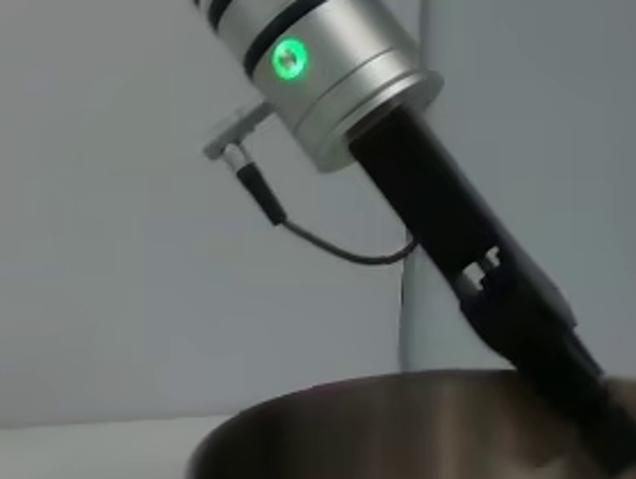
**Question:** From the camera, how far is the surface at column 90, row 395? Measure in millimeters. Roughly is fine. Answer in JSON.
**Answer:** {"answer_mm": 882}

**Question:** please estimate depth for the surface at column 514, row 5
Measure in millimeters. Roughly is fine. Answer in JSON.
**Answer:** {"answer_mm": 913}

**Question:** Find the distance between the surface at column 274, row 295 and the surface at column 67, row 352. Measure in millimeters. Roughly is fine. Answer in JSON.
**Answer:** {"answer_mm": 149}

**Question:** Please tell me the depth of the surface at column 215, row 286 as seen from the camera. Measure in millimeters. Roughly is fine. Answer in JSON.
**Answer:** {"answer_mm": 919}

**Question:** How far back from the lens is the surface at column 274, row 295? Measure in millimeters. Roughly is fine. Answer in JSON.
**Answer:** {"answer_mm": 941}

**Question:** What's the distance to the surface at column 174, row 286 from the camera position? Measure in millimeters. Roughly is fine. Answer in JSON.
**Answer:** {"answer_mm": 904}

**Question:** Distance from the surface at column 178, row 35 to the surface at column 90, row 395? Measure in millimeters. Roughly is fine. Answer in JSON.
**Answer:** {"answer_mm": 237}

